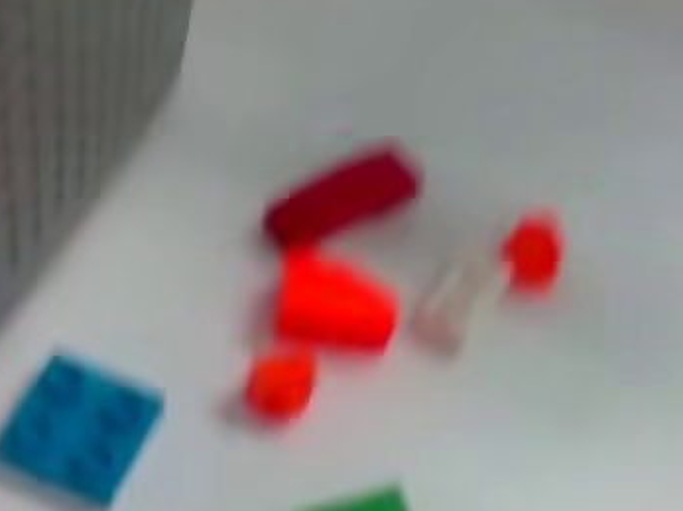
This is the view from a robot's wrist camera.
**Jaw opening for the dark red block seen at (x=376, y=183) (centimetres)? Tell me briefly.**
About 1.8 centimeters.

**Could a parallel gripper set to 1.8 centimeters close around the blue block seen at (x=73, y=435)? True or false?**
False.

**What's the z-distance of the dark red block seen at (x=376, y=183) from the camera (centimetres)? Answer in a sentence.**
Its depth is about 35.8 centimeters.

**what is distance of the blue block seen at (x=73, y=435) to the camera
[centimetres] Tell me briefly.**
29.8 centimeters or so.

